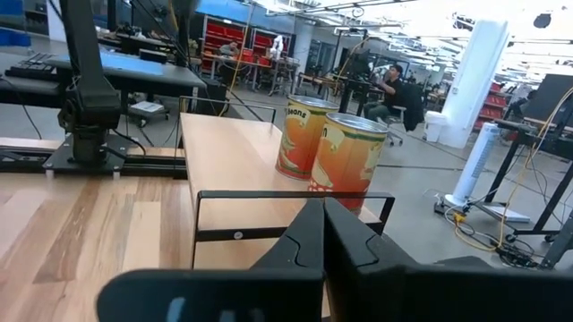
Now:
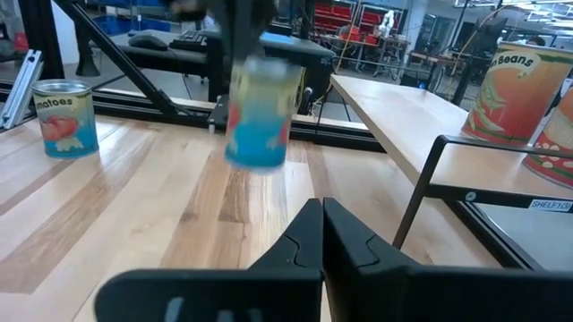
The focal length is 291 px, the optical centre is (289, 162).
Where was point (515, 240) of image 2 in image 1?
hidden
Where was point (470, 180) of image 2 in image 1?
[243, 220]
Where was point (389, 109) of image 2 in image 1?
[215, 151]
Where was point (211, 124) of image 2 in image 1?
[49, 170]
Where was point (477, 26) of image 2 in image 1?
[349, 54]
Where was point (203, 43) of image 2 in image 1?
[54, 71]
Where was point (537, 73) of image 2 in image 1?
[310, 123]
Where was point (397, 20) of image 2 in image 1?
[286, 44]
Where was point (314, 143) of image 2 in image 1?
[173, 178]
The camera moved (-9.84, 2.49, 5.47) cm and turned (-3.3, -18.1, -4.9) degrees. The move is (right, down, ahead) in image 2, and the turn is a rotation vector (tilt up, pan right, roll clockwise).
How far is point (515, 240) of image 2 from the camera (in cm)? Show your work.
Same point in image 1: hidden, so can't triangulate
Estimated depth ~ 39.2 cm
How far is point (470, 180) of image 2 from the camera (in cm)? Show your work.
Same point in image 1: (243, 220)
Lens distortion: small
With the camera's turn undone = (243, 220) rotated by (3.3, 18.1, 4.9) degrees = (332, 202)
Shift in x = 332 - 470 = -138 px
Pixels from centre = 332 - 289 = 43 px
Depth = (focal length * move right - pixels from centre * move ahead) / shift = (291 * (-9.84) - 43 * 5.47) / (-138) = (-2863.44 - 235.21) / (-138) = -3098.65 / (-138) = 22.5 cm
